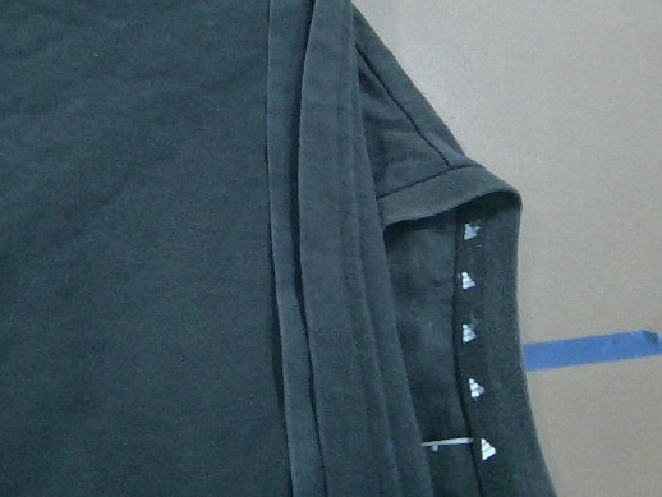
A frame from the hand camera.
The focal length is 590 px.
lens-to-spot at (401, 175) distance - 0.235 metres
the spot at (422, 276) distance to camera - 0.218 metres
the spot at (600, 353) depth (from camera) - 0.217 metres
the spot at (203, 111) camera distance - 0.244 metres
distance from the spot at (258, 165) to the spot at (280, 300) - 0.059 metres
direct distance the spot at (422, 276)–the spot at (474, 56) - 0.120 metres
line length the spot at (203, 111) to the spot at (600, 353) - 0.180 metres
